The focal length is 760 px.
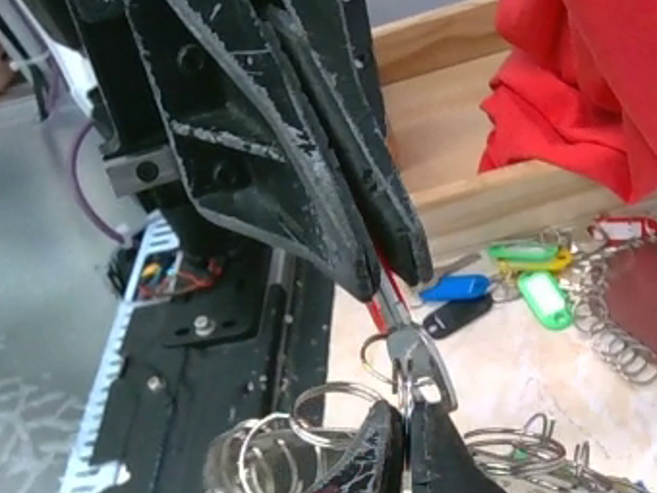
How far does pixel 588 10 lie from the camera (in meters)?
0.353

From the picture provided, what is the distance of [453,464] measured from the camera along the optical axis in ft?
0.347

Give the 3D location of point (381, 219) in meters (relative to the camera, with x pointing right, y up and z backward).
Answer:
(0.011, 0.005, -0.155)

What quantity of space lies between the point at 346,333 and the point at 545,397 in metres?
0.144

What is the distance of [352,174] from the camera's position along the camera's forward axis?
15.8cm

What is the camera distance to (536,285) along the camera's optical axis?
1.508ft

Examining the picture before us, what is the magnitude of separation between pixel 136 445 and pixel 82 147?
381mm

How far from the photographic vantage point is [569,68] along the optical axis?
19.28 inches

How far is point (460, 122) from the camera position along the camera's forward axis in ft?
1.988

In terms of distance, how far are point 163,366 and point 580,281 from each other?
0.924 ft

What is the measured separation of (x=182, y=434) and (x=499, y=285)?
219mm

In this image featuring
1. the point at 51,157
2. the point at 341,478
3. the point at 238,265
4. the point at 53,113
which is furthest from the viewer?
the point at 53,113

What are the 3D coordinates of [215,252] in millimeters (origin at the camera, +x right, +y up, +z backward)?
(-80, -5, -570)

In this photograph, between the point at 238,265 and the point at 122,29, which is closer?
the point at 122,29

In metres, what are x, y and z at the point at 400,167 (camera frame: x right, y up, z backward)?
(0.057, 0.061, -0.590)

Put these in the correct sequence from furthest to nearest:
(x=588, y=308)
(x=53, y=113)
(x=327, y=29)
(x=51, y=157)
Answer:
1. (x=53, y=113)
2. (x=51, y=157)
3. (x=588, y=308)
4. (x=327, y=29)

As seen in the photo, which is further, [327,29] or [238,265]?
[238,265]

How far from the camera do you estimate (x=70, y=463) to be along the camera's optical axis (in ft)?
1.612

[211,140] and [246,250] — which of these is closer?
[211,140]

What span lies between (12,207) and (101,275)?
0.550ft

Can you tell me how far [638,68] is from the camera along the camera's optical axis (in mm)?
372

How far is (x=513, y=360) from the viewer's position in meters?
0.433

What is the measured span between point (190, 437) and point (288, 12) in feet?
1.172
